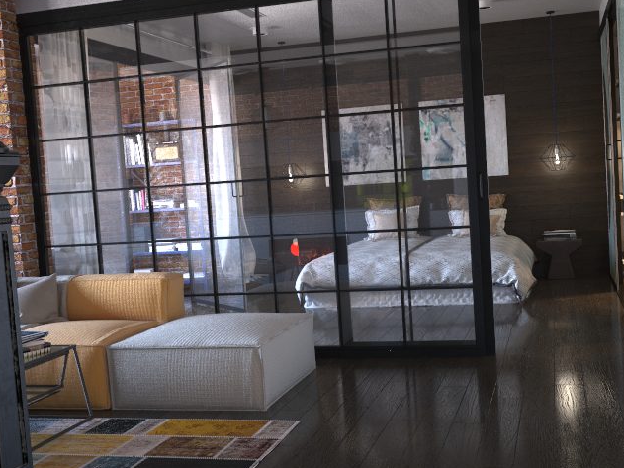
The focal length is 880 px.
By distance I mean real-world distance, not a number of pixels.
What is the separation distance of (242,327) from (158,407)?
61 cm

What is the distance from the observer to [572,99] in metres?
9.23

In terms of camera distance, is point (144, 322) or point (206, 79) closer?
point (144, 322)

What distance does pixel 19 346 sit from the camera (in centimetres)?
217

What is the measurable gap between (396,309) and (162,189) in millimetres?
1776

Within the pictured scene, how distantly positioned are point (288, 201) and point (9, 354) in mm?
3670

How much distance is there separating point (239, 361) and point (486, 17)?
5.84 meters

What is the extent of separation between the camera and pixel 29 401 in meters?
4.09

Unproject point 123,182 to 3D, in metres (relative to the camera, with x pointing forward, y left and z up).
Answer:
(6.04, 1.30, 0.35)

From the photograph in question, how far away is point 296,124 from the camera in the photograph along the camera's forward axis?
5.68 m

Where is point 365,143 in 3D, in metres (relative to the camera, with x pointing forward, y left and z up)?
(5.57, -0.34, 0.57)

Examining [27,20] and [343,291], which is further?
[27,20]

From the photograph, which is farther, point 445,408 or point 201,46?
point 201,46

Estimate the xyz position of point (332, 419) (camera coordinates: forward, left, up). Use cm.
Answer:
(424, -10, -90)

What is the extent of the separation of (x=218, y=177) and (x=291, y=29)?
108cm

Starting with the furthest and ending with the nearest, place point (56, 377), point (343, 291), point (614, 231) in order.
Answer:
1. point (614, 231)
2. point (343, 291)
3. point (56, 377)

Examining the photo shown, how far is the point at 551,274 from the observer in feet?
29.6

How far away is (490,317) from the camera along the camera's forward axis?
547 centimetres

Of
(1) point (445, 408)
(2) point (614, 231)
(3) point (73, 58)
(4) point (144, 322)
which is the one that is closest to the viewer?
(1) point (445, 408)

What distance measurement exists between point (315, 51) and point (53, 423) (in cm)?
277

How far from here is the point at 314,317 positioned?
18.8 ft

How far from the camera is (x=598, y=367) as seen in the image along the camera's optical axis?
4.96 meters

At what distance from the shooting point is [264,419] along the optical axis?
14.2 feet
